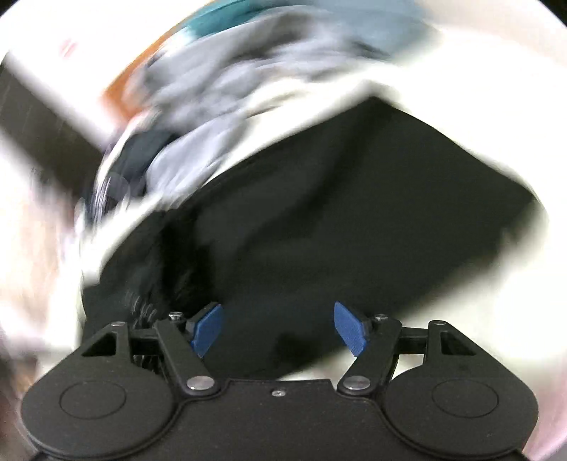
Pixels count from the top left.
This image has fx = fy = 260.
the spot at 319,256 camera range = 0.235 metres
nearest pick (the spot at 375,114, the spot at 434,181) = the spot at 434,181
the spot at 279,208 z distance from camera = 0.289 metres
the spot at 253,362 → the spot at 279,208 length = 0.164 metres
